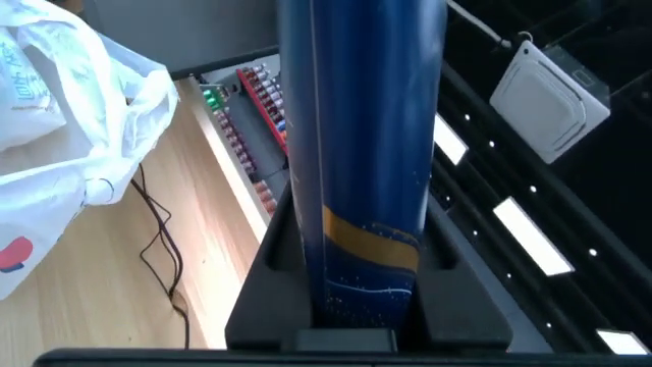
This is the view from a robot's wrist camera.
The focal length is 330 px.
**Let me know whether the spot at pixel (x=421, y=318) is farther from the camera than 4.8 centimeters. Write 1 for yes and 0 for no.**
1

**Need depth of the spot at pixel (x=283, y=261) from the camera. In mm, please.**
82 millimeters

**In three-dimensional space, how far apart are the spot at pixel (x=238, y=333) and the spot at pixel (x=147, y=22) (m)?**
0.540 meters

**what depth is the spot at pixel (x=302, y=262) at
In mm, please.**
82 millimeters

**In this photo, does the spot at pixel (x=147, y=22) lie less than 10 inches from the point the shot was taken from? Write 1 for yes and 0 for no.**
0

